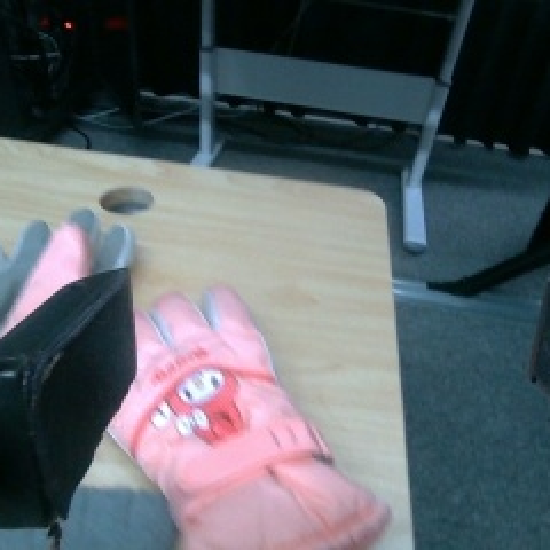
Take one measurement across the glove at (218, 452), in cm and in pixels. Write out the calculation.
Physical size ≈ 7.3 cm
Edges: (164, 490), (290, 402)
Apparent size = √((290 − 164)² + (490 − 402)²) = 154 px
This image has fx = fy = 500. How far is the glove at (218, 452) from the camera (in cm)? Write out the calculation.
Depth = focal length × physical size ÷ apparent size = 500 × 7.3 ÷ 154 = 23.7 cm
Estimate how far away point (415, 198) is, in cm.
162.5
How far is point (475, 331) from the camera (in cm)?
124.1
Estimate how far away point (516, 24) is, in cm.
177.3
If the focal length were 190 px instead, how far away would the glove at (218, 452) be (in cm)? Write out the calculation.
Depth = focal length × physical size ÷ apparent size = 190 × 7.3 ÷ 154 = 9.0 cm
